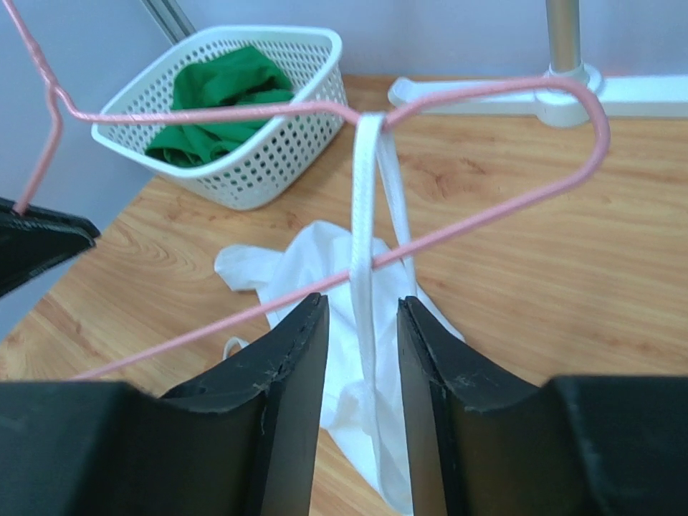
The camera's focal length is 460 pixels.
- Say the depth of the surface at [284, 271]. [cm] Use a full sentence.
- From the viewpoint of this photo, the surface at [284, 271] is 40.0 centimeters away.
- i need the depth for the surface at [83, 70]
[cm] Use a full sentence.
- Measured from the camera, the surface at [83, 70] is 64.5 centimeters away.
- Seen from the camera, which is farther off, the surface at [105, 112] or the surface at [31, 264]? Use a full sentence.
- As for the surface at [105, 112] and the surface at [31, 264], the farther away is the surface at [105, 112].
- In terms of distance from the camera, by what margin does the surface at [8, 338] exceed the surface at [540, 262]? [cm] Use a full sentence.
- The front-to-back separation from the surface at [540, 262] back to the surface at [8, 338] is 22.6 centimeters.
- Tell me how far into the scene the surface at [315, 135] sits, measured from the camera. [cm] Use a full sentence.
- The depth of the surface at [315, 135] is 50.2 centimeters.
